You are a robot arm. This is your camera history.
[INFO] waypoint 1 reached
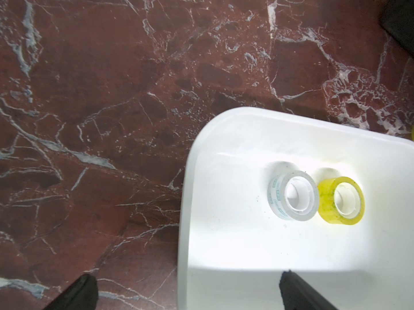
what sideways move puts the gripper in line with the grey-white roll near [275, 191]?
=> 90 mm to the right.
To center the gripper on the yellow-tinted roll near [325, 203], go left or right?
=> Right.
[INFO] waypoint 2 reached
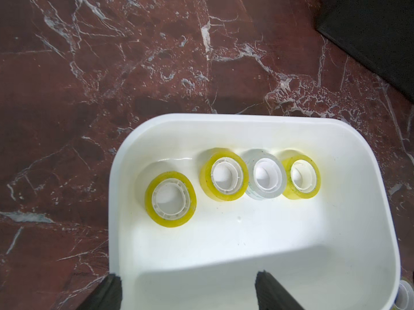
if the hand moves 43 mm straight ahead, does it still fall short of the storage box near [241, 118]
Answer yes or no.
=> Yes.
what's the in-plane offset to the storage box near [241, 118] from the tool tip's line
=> 44 mm to the right and 52 mm up.
